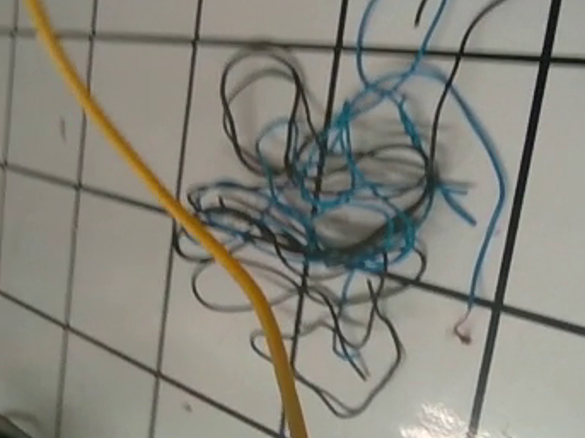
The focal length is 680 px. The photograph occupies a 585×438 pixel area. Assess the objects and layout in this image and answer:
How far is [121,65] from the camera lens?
0.426m

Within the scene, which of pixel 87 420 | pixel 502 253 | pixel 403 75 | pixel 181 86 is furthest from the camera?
pixel 87 420

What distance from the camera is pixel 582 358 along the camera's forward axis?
0.255 meters

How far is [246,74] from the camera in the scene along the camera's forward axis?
0.361 meters

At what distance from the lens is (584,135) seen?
0.833 ft

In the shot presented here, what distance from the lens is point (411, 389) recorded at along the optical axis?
30.1 centimetres

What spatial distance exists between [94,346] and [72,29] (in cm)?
21.5

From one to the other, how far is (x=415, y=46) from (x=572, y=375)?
0.152m

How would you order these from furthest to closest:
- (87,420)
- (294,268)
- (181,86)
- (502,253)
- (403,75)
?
(87,420) → (181,86) → (294,268) → (403,75) → (502,253)

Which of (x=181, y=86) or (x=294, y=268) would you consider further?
(x=181, y=86)

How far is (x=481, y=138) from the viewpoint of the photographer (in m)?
0.277

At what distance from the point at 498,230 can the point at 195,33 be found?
0.685ft

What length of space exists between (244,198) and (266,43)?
3.22 inches

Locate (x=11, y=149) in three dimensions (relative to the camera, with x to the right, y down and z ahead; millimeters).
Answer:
(-214, -53, 514)

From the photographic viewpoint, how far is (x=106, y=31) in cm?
43.5

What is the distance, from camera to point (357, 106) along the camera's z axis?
31.7cm

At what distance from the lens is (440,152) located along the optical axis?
0.291 metres

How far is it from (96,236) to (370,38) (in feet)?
0.769

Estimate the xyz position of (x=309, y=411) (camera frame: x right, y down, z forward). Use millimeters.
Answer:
(9, 98, 338)

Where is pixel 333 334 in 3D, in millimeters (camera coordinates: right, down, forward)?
(20, 56, 327)

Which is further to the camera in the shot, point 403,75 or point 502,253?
point 403,75

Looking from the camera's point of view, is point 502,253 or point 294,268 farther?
point 294,268

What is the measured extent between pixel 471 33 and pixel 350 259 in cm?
11.3
